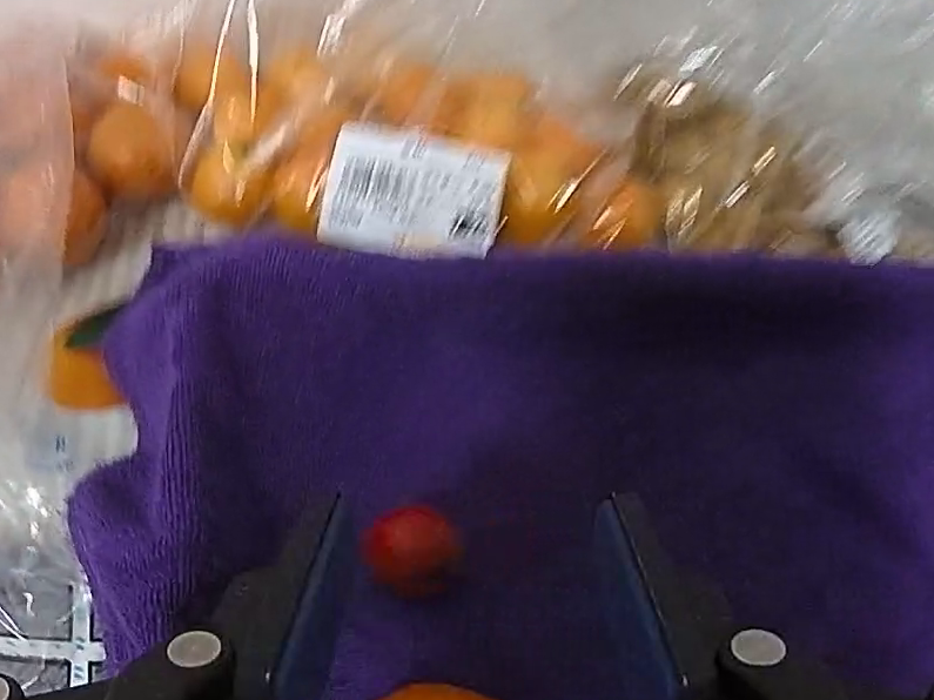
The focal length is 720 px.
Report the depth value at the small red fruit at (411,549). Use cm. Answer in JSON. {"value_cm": 16.7}
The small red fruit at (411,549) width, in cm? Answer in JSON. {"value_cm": 2.3}
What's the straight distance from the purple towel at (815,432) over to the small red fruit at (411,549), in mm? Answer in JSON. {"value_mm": 141}
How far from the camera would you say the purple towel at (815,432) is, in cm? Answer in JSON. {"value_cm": 22.1}
